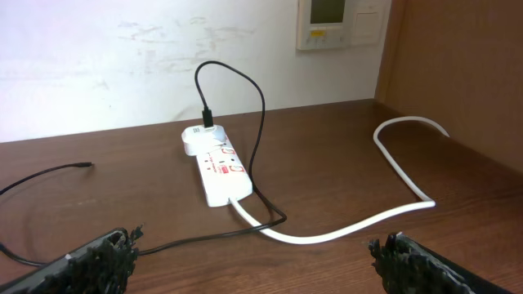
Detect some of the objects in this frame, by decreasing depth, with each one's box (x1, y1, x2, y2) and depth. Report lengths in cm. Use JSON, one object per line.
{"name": "white wall control panel", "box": [351, 0, 384, 45], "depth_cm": 60.5}
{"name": "white wall control panel", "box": [297, 0, 356, 50], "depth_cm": 58.0}
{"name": "white plug adapter", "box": [182, 125, 253, 207], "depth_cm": 38.4}
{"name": "white power strip", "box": [181, 60, 449, 244], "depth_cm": 37.4}

